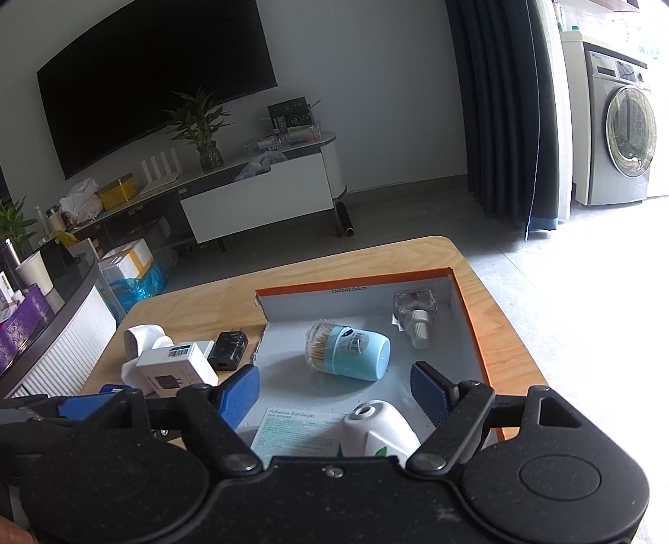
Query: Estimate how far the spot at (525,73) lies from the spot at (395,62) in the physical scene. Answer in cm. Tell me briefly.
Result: distance from the spot at (395,62) to the spot at (525,73) is roughly 67.5 centimeters
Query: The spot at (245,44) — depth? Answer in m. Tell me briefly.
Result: The range from the camera to the spot at (245,44) is 1.172 meters.
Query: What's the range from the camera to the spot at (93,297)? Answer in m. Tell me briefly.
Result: Looking through the camera, the spot at (93,297) is about 0.674 meters away.
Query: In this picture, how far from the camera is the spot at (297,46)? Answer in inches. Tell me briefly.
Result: From the lens, the spot at (297,46) is about 48.6 inches away.
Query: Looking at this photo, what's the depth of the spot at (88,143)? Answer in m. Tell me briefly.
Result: The spot at (88,143) is at a depth of 1.292 meters.
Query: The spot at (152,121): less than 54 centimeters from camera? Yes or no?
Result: No.
